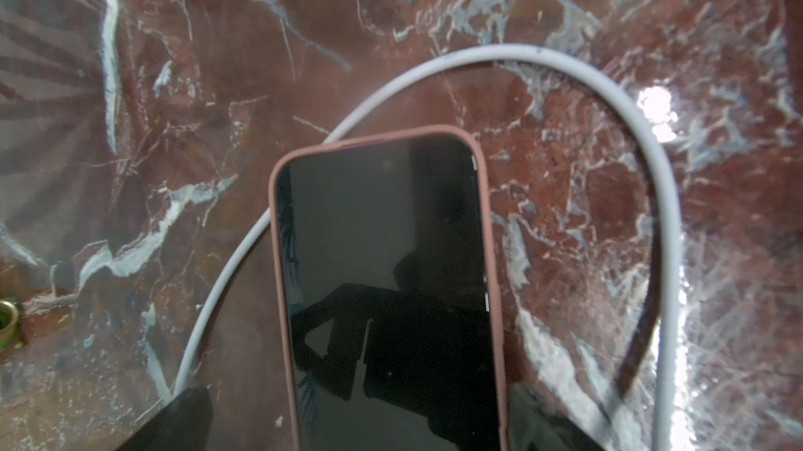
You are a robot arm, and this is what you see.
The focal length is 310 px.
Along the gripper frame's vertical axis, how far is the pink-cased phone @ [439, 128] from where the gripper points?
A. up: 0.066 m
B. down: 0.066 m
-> A.
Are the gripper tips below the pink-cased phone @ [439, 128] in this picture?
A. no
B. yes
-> B.
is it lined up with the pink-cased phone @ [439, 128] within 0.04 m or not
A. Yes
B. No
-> B.
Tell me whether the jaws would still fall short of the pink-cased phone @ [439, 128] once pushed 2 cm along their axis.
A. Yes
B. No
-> A.
